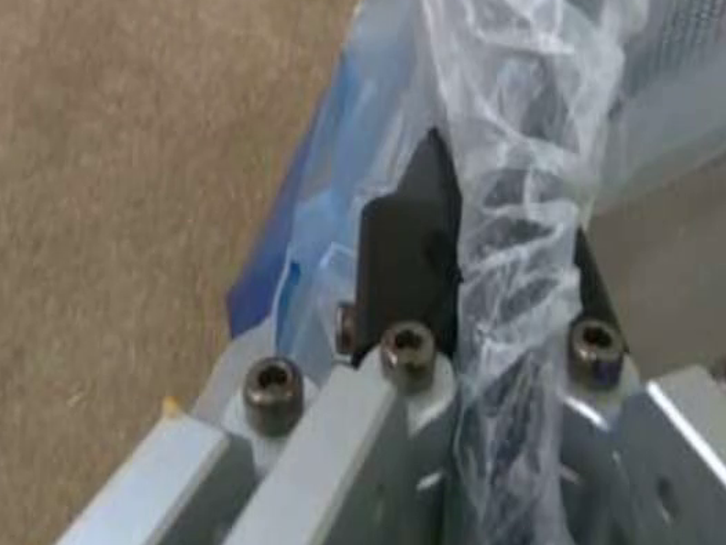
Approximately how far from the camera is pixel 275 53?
473mm

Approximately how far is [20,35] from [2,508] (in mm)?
229

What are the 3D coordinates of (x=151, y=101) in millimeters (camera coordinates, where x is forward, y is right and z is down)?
(451, -142, -87)

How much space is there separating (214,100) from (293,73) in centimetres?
5.6

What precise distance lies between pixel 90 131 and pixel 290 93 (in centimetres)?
13.2

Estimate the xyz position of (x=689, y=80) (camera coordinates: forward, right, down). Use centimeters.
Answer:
(18.0, 9.1, -4.0)

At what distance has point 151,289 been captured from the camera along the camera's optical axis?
419 millimetres

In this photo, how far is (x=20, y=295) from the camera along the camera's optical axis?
40.7 centimetres

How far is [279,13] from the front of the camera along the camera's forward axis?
482 millimetres

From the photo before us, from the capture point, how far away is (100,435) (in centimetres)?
39.3

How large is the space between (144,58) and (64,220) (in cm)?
9.9

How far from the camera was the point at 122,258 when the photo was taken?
0.421 metres

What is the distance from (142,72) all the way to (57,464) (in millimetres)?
195

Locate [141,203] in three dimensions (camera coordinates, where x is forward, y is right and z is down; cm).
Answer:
(43.2, -14.0, -3.4)

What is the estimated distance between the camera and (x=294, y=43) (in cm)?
47.7

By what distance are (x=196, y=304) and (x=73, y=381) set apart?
0.246 feet

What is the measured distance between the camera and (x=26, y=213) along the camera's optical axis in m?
0.420

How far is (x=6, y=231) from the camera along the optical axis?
1.363ft
